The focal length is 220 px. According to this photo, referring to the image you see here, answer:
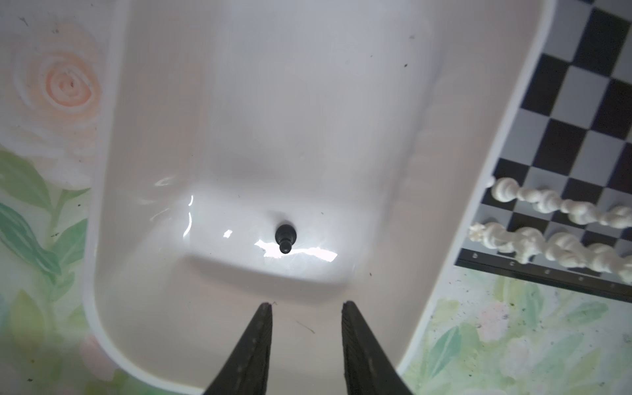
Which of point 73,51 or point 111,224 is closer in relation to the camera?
point 111,224

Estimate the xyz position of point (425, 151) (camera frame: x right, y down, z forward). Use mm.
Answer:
(75, -23, 141)

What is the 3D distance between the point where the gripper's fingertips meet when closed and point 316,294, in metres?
0.089

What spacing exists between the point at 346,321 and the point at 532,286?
214 millimetres

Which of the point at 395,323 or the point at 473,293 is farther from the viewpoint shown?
the point at 473,293

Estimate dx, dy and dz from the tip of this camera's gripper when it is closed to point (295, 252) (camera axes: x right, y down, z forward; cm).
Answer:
(-0.9, -0.6, 7.6)

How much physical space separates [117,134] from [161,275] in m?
0.096

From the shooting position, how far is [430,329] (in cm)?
19.6

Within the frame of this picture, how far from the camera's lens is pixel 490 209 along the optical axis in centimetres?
16.0

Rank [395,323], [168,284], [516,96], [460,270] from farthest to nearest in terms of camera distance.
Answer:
[460,270]
[168,284]
[395,323]
[516,96]

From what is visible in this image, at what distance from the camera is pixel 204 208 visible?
15.9cm

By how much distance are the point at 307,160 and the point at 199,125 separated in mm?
74

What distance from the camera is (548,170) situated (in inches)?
6.19

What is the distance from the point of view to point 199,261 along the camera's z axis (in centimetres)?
16.5

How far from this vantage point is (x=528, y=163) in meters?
0.155

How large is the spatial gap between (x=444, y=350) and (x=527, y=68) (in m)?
0.215

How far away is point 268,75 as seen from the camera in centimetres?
14.5

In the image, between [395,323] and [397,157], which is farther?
[397,157]

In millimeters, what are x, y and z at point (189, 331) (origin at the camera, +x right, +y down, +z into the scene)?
(-71, 79, 133)

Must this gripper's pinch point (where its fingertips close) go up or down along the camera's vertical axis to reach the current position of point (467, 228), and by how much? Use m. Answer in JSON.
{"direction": "up", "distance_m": 0.034}

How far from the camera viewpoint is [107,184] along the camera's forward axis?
0.091 meters

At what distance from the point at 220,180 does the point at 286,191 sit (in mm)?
47

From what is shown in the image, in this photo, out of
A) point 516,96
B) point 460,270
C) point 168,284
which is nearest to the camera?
point 516,96

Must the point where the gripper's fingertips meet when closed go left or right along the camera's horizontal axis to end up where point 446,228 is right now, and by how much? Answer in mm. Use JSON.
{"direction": "right", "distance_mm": 70}

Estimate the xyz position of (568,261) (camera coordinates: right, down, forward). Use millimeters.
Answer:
(159, 41, 135)

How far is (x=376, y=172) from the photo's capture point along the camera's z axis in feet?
0.529

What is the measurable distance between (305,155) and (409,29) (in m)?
0.103
